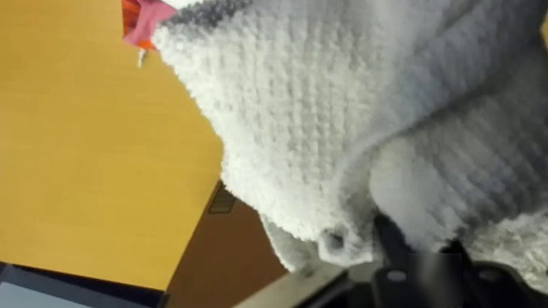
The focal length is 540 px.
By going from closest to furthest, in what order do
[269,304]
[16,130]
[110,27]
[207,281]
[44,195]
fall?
1. [269,304]
2. [207,281]
3. [110,27]
4. [16,130]
5. [44,195]

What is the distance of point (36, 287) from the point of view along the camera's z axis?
3.005 m

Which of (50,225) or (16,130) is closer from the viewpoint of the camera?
(16,130)

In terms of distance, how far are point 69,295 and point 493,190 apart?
312.3cm

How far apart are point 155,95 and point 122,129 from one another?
105 millimetres

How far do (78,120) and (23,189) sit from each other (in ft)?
0.893

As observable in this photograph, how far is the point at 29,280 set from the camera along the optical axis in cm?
300.2

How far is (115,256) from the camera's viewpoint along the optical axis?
1135 mm

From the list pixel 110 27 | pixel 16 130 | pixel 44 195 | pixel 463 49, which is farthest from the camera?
pixel 44 195

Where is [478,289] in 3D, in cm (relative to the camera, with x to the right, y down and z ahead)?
(4.6, 3.1, 11.7)

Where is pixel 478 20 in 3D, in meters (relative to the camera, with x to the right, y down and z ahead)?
(0.052, -0.034, 0.137)

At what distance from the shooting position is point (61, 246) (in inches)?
45.81

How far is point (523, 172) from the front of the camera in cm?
14.0

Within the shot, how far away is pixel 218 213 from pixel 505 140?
67.8 cm

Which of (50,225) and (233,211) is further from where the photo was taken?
(50,225)

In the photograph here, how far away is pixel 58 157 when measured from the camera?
94.7cm

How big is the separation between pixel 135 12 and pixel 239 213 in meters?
0.302

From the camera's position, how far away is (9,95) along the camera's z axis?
871 mm

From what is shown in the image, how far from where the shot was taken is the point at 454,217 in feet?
0.461

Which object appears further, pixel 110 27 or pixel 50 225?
pixel 50 225

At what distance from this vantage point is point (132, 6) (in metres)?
0.647

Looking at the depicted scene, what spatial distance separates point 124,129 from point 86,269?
0.496m

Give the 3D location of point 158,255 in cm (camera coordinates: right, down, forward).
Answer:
(-22.6, 20.1, 108.5)
